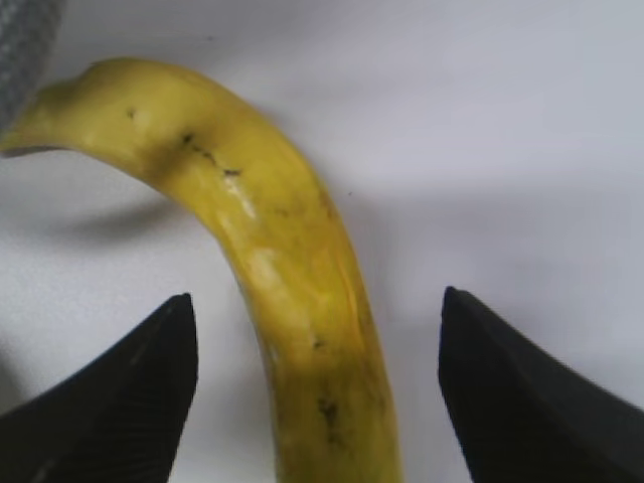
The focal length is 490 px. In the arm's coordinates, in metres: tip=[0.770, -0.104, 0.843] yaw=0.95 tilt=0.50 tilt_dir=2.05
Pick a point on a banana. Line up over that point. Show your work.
Banana: pixel (303, 303)
Going straight down, the gripper lands at: (314, 322)
Error right in the picture ≈ -0.003 m
Error up in the picture ≈ 0.005 m
Picture right, in the arm's axes = (cos(yaw), sin(yaw)) = (cos(0.95), sin(0.95)) = (0.582, 0.813)
Picture up, in the arm's axes = (-sin(yaw), cos(yaw)) = (-0.813, 0.582)
Move = error right × picture right + error up × picture up = -0.003 × (0.582, 0.813) + 0.005 × (-0.813, 0.582) = (-0.006, 0.000) m
Goal = tip + move = (0.770, -0.104) + (-0.006, 0.000) = (0.764, -0.104) m
Length of the move = √((-0.006)² + 0.000²) = 0.006 m
Already lined up (within 0.02 m)? 0.006 < 0.02, so yes
